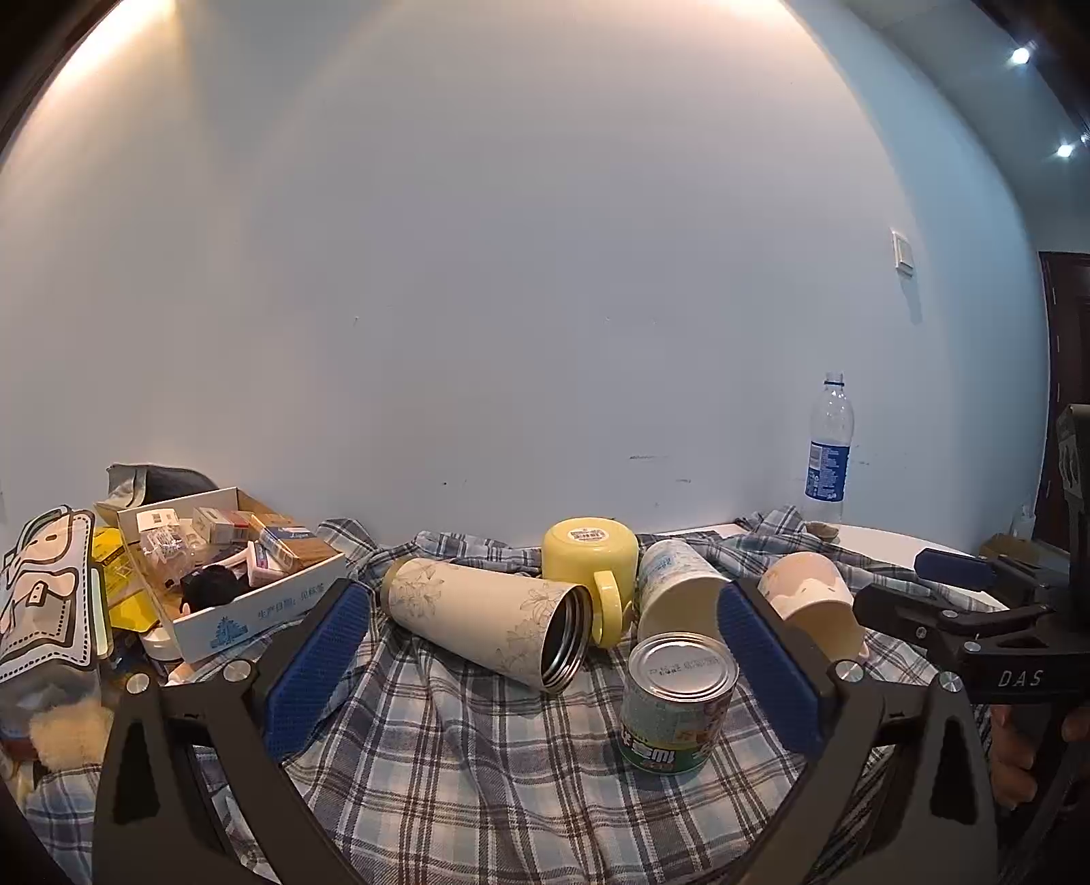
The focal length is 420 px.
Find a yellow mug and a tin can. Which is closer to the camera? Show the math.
Yellow mug: pixel (588, 551), depth ≈ 33.0 cm
Tin can: pixel (682, 677), depth ≈ 20.2 cm
Depths: 20.2 < 33.0
Closer: tin can
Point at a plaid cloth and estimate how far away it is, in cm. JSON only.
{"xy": [437, 769], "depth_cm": 20.2}
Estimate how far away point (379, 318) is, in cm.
45.2
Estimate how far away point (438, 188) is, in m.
0.430
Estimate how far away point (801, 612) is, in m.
0.242
